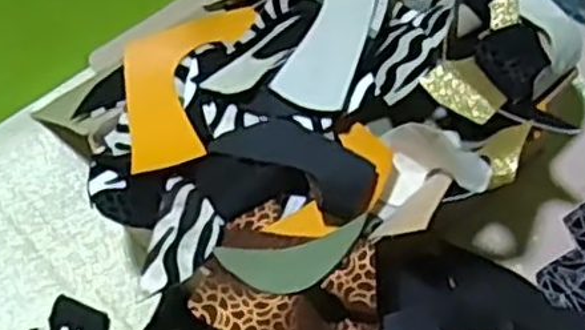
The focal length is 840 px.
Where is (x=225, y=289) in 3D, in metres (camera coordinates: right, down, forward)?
(-0.043, 0.079, 0.532)

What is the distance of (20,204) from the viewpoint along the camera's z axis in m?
0.716

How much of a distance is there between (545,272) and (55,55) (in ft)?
1.551

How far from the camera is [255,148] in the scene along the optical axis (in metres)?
0.577

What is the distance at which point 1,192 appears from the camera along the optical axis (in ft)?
2.369

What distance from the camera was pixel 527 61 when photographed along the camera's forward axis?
0.589m

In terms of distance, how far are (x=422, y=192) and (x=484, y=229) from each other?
4.68 inches

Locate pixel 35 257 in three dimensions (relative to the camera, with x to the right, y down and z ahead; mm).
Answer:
(-211, 76, 686)

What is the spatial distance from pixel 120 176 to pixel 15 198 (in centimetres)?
18.4

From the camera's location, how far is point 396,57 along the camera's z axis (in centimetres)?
60.4

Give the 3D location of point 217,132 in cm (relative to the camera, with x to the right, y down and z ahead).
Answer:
(-5.3, -2.3, 59.6)

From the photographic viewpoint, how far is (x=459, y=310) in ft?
2.052

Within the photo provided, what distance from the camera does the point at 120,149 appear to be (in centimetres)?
60.3

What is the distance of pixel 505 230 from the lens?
2.228 feet

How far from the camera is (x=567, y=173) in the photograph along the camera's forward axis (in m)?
0.704
